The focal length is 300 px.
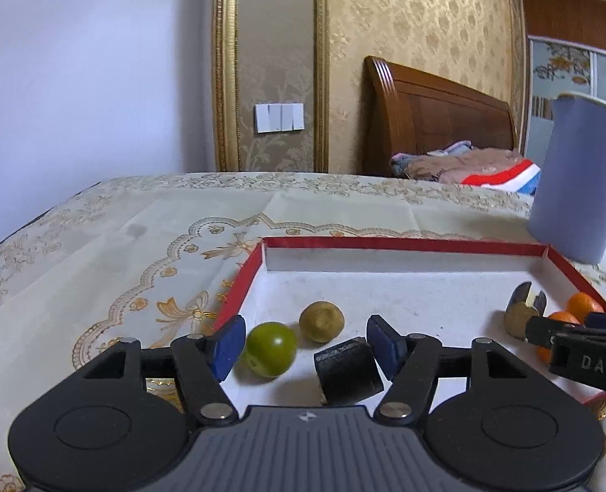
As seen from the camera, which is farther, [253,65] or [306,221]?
[253,65]

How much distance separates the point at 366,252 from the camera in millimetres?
273

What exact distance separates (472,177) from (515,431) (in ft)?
3.680

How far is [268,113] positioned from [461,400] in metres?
0.936

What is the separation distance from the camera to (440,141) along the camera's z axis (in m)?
1.338

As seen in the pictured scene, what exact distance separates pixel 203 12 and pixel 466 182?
102.1 cm

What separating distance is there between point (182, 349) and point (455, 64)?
1.972 metres

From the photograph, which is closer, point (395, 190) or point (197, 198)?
point (197, 198)

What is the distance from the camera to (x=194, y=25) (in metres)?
0.700

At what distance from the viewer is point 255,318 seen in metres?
0.228

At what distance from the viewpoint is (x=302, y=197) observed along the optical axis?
47.4 centimetres

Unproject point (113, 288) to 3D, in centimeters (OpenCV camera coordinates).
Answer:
(-18.6, 4.1, 25.6)

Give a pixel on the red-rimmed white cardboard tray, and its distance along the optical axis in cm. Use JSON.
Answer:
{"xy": [391, 244], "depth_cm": 27.2}

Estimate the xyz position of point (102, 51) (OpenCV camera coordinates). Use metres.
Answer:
(-0.558, -0.541, 0.577)

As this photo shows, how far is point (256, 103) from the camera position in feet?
2.768

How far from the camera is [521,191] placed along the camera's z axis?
1.163m

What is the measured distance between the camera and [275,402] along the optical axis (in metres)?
0.162

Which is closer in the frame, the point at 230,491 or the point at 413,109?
the point at 230,491

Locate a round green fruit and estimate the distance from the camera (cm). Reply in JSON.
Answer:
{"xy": [271, 348], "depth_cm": 16.5}
